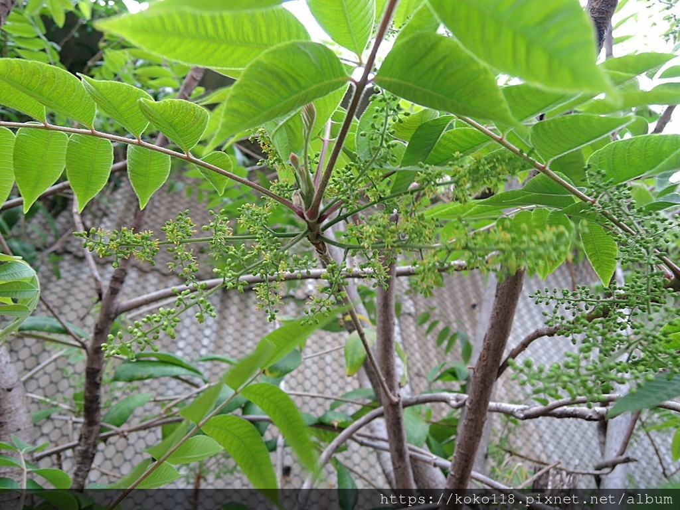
Length of the green leaf at (207,33) (longest side)?
I'd guess 114 millimeters.
distance from camera to the green leaf at (207,33)?
Depth: 341 millimeters.
